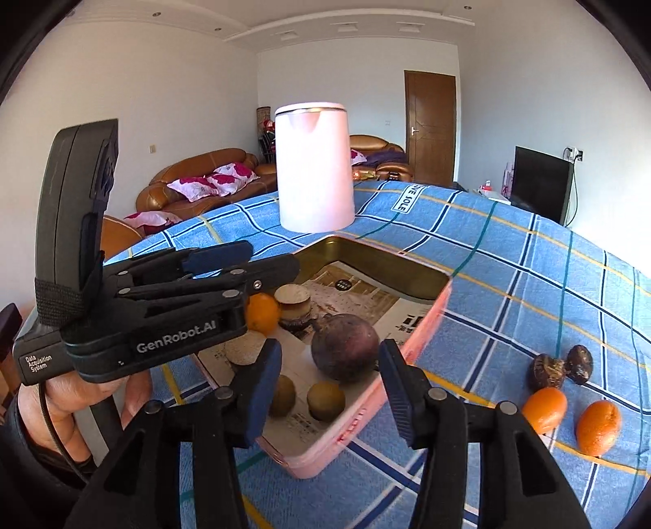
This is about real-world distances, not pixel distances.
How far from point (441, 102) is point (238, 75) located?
3.405 metres

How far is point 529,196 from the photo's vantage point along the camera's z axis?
4.356 feet

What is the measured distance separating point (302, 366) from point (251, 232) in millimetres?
306

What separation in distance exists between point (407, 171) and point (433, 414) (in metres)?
3.463

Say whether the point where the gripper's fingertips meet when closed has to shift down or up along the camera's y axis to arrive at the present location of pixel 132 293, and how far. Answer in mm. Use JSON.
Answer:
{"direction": "up", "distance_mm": 30}

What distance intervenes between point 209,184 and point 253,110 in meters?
2.409

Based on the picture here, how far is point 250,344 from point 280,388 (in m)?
0.042

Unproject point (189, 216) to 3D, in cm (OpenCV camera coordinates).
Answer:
(-110.3, -50.5, 171.9)

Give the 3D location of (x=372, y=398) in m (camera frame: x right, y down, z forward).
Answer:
(0.025, 0.067, 0.130)

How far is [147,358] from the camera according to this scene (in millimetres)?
70

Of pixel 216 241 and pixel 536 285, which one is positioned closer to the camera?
pixel 536 285

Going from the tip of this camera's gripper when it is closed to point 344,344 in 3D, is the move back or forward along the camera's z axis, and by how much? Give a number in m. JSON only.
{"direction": "forward", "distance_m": 0.026}

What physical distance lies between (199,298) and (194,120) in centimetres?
353.9

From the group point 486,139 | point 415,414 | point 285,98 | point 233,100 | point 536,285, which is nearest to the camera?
point 415,414

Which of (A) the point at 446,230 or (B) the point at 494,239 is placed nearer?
(B) the point at 494,239

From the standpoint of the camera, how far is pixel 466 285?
0.869 ft

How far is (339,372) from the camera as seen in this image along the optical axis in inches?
6.13

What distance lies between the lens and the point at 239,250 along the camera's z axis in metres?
0.191

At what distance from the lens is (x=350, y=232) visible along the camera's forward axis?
40.2 centimetres

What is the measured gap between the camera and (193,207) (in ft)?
5.777

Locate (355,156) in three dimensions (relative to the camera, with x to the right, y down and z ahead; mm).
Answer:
(384, -1749, 3214)

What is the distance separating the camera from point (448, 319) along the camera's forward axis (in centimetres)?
22.4

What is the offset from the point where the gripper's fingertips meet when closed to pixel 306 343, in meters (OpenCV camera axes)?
(-0.020, 0.018, 0.082)

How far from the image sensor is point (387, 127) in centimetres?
352.6

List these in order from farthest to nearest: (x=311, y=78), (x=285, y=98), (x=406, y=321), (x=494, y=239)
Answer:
(x=285, y=98), (x=311, y=78), (x=494, y=239), (x=406, y=321)

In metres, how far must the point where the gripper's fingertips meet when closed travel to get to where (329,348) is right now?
0.030

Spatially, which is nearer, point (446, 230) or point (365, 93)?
point (446, 230)
